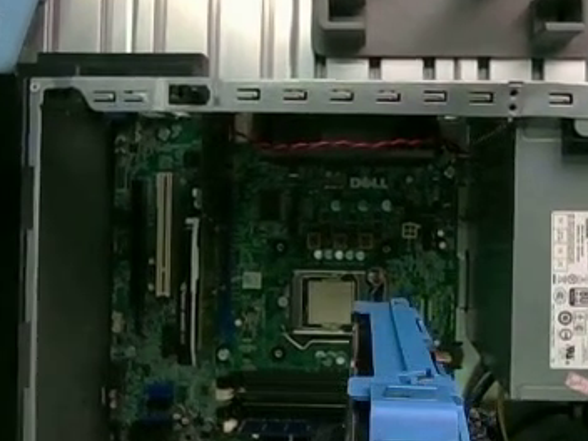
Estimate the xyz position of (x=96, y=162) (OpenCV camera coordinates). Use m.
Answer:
(-0.126, -0.037, 0.440)

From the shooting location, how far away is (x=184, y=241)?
0.407 metres

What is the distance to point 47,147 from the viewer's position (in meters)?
0.344

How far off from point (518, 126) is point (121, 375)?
32.5 centimetres

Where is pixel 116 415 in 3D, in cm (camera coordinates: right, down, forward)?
(-12.4, 13.7, 48.4)

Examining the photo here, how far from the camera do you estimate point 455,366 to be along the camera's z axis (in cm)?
46.5

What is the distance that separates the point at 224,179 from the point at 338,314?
0.122 meters

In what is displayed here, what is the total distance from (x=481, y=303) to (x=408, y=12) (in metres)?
0.212

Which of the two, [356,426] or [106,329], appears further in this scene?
[106,329]

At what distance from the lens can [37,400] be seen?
33.9 cm

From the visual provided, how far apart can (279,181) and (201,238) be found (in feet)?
0.286

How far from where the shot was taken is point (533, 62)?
1.521 feet

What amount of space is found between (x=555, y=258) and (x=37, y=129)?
25.9 cm

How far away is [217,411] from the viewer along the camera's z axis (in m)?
0.462

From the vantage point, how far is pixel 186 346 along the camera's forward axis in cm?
40.7

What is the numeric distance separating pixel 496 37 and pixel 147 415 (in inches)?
14.35

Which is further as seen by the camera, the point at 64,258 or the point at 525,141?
the point at 64,258

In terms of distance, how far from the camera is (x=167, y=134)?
1.564 feet

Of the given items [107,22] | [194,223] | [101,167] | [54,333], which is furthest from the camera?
[107,22]

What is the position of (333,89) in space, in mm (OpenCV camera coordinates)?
(19, -62, 309)

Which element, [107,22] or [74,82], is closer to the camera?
[74,82]

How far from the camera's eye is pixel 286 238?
470 mm

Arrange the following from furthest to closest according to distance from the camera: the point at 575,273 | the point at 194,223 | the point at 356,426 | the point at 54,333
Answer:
the point at 194,223, the point at 54,333, the point at 575,273, the point at 356,426
